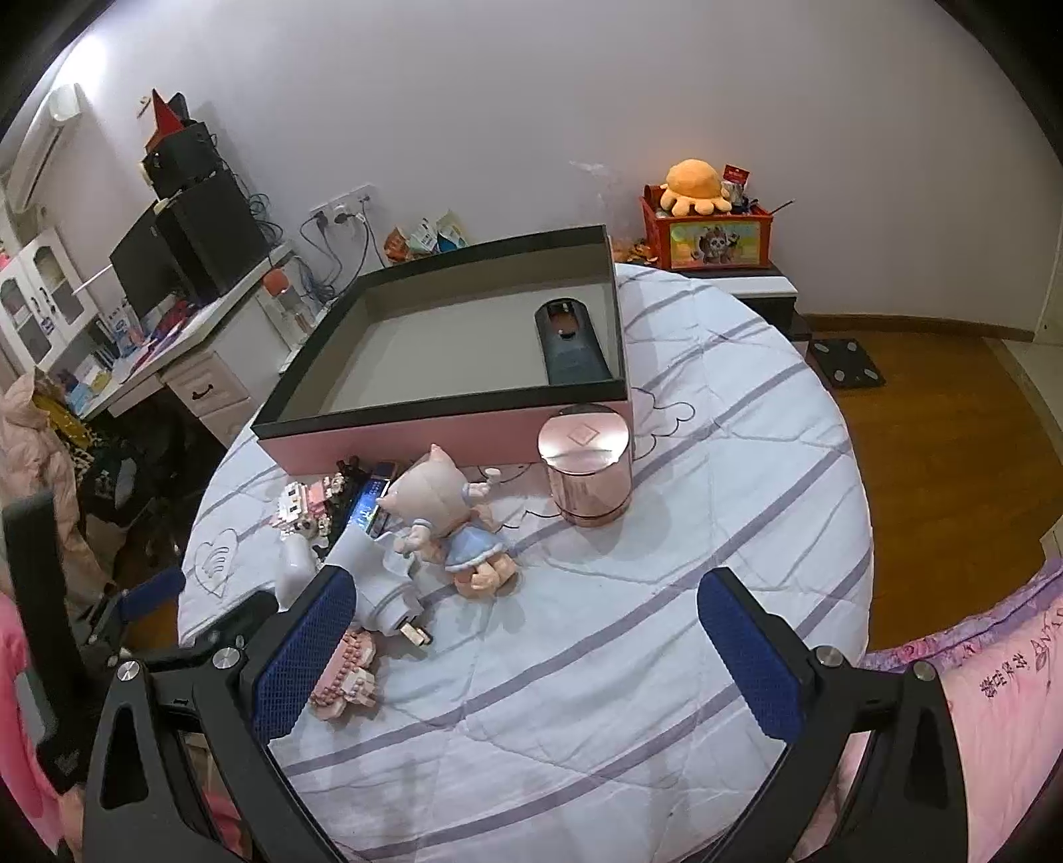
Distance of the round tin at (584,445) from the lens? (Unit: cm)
19.7 centimetres

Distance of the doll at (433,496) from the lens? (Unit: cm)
20.0 centimetres

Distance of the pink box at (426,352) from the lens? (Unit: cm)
36.9 centimetres

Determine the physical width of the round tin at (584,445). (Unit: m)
0.042 metres

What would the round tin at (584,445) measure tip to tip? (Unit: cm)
6.5 centimetres

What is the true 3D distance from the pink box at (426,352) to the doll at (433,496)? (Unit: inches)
8.3 inches

